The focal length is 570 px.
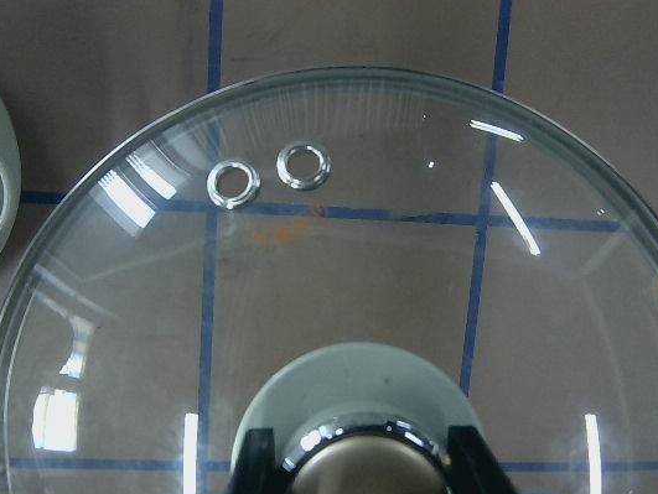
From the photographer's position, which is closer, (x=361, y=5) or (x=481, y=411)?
(x=361, y=5)

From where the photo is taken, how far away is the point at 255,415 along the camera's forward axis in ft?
0.497

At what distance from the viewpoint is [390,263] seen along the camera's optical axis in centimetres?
49.3

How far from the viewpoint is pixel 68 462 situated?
21.7cm

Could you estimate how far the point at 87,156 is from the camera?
46.1 cm

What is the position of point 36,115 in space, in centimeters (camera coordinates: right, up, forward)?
(-23.3, 10.5, 45.1)

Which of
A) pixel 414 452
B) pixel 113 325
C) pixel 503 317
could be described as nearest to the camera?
pixel 414 452

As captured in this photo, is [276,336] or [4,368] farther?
[276,336]

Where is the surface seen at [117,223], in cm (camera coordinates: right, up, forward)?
(-7.8, 0.9, 20.9)

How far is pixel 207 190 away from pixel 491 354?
0.387m

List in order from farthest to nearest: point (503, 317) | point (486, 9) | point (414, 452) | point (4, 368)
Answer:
point (503, 317)
point (486, 9)
point (4, 368)
point (414, 452)

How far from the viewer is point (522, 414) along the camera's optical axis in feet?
1.771

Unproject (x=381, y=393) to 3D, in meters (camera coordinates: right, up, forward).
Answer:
(0.014, -0.039, 0.152)

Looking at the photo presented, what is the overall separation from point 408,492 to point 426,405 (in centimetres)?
3.1

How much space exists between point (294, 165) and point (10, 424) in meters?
0.137

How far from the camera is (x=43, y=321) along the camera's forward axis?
20.2 cm

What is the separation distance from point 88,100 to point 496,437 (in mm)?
465

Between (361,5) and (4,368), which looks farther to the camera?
(361,5)

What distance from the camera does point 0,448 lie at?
0.637ft

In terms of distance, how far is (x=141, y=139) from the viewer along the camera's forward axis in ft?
0.640

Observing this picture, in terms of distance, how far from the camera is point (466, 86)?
0.622 ft

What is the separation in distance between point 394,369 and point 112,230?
11.7 centimetres

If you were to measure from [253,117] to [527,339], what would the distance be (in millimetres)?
412
